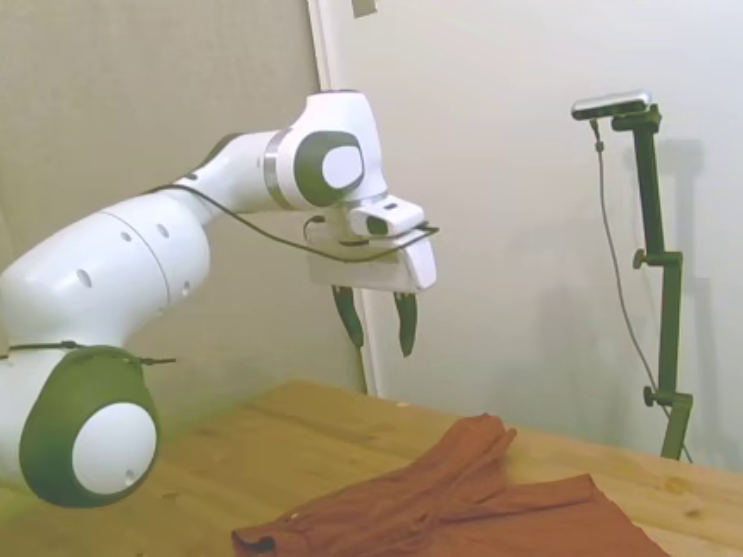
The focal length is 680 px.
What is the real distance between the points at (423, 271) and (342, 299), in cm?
16.1
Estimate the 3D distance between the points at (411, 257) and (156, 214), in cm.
33.2
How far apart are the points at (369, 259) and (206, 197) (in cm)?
22.3
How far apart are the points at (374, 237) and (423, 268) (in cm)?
7.2
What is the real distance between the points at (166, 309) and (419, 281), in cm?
33.2
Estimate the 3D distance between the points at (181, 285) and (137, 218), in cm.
6.9
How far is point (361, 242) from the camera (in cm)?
86.5
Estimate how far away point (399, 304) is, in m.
0.887
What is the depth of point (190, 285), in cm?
61.3
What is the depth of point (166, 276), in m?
0.582
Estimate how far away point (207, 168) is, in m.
0.779
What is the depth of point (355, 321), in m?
0.959
